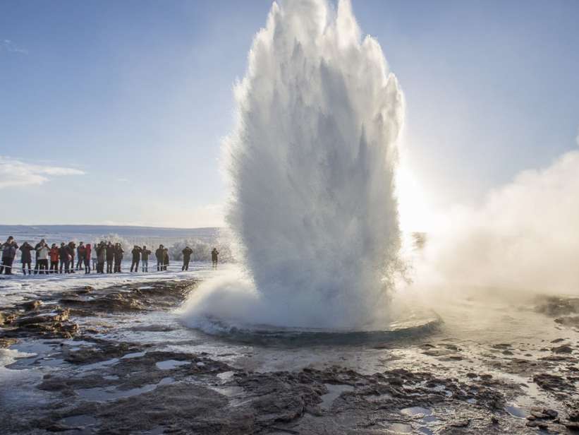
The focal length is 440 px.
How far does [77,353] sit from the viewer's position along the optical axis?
280 inches

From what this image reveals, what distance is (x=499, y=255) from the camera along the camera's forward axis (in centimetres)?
2652

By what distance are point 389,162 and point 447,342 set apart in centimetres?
450

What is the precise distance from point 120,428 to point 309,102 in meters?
7.82

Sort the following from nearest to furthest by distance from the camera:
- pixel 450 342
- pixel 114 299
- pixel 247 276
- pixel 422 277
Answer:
1. pixel 450 342
2. pixel 247 276
3. pixel 114 299
4. pixel 422 277

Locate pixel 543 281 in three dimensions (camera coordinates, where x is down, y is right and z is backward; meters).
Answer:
(3.13, 12.49, -20.51)

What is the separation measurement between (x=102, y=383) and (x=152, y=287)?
12.2 m

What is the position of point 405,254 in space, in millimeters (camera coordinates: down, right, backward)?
(926, 2941, -10837)

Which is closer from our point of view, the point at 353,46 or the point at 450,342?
the point at 450,342

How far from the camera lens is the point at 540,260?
25.0 meters

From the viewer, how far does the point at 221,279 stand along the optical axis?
49.8 feet

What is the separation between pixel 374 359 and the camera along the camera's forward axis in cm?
666

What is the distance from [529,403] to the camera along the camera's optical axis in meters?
4.65

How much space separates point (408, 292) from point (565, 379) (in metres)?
9.99

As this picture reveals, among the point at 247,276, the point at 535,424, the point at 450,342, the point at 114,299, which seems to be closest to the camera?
the point at 535,424

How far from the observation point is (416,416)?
4.41 metres

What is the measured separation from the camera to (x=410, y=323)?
8979mm

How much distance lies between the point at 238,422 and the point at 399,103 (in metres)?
8.94

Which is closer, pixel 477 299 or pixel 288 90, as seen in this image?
pixel 288 90

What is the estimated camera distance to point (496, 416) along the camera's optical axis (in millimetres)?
4297

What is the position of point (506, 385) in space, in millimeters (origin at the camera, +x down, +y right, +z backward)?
(2100, 2706, -5254)

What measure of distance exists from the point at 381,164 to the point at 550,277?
664 inches

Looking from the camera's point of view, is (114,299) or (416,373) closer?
(416,373)
